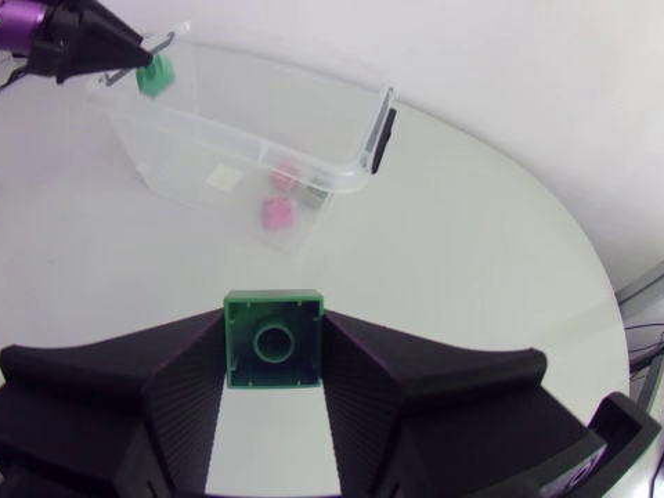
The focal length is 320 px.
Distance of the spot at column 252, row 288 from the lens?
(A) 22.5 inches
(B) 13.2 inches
(B) 13.2 inches

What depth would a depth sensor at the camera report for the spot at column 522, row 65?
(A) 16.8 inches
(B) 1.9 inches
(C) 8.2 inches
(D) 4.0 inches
(A) 16.8 inches

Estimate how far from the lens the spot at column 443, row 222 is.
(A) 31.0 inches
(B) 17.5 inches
(B) 17.5 inches

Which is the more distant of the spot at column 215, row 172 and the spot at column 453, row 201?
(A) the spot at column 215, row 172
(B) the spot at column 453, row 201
(B) the spot at column 453, row 201

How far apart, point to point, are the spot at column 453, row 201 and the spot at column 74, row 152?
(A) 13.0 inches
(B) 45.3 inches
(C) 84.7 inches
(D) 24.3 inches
(D) 24.3 inches

